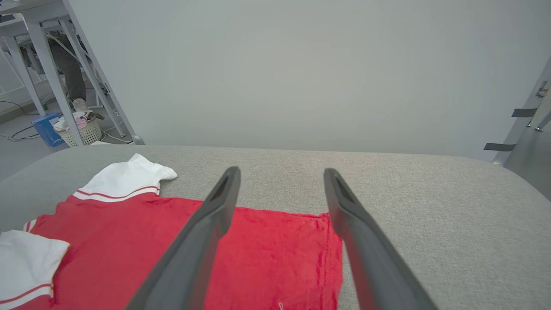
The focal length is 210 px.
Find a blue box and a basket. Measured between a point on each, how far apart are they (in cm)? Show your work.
Blue box: at (45, 129), depth ≈ 145.0 cm
Basket: at (91, 132), depth ≈ 136.5 cm
Offset across the image ≈ 43.2 cm
Depth offset = 145.0 − 136.5 = 8.5 cm
Total distance = √(offset across the image² + depth offset²) = √(43.2² + 8.5²) = 44.0 cm
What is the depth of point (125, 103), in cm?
76.4
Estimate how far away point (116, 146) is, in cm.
52.7
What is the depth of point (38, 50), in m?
0.90
